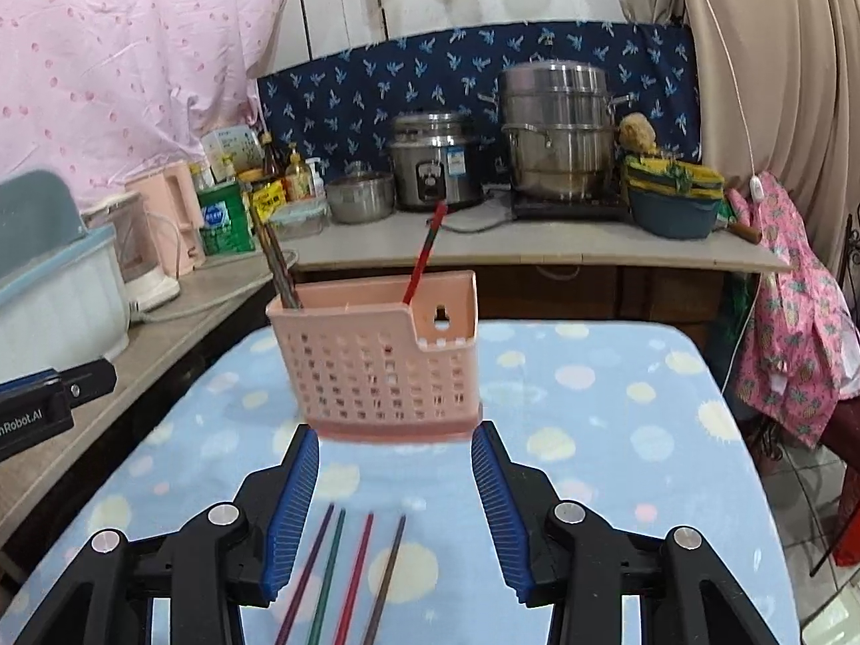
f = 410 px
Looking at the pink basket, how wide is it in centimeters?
17.8 cm

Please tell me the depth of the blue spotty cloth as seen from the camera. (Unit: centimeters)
36.1 cm

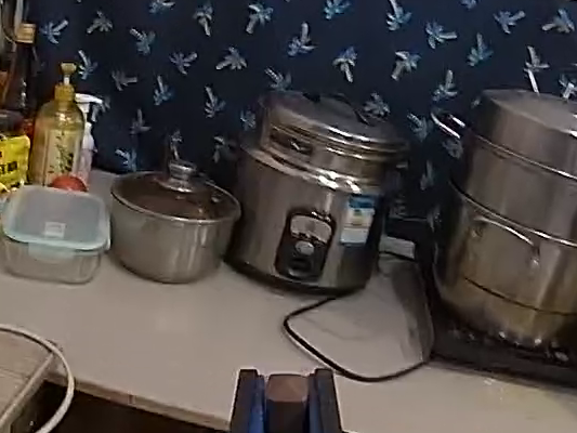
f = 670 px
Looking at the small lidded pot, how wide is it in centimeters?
17.5 cm

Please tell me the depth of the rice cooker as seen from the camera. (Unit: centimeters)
92.0 cm

